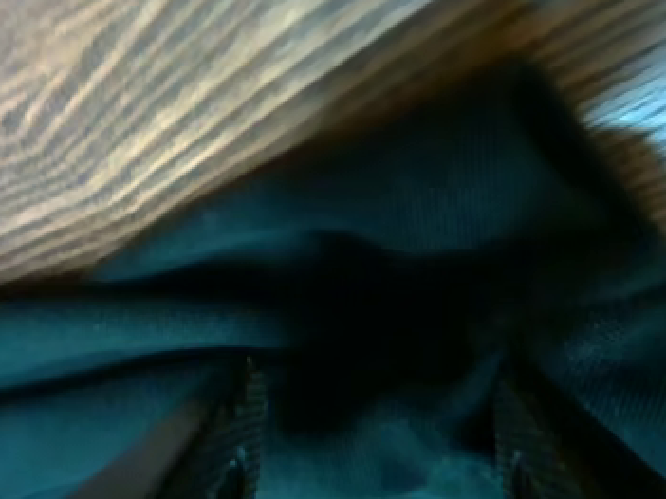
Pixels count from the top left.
The horizontal offset in the image from the tool tip to the dark fabric at (x=433, y=253) is 10 mm to the right.
To point right at the dark fabric at (x=433, y=253), the image-frame shift for the gripper is up.
In the pointing direction, the distance still to close between the jaws and the dark fabric at (x=433, y=253) is 21 mm.
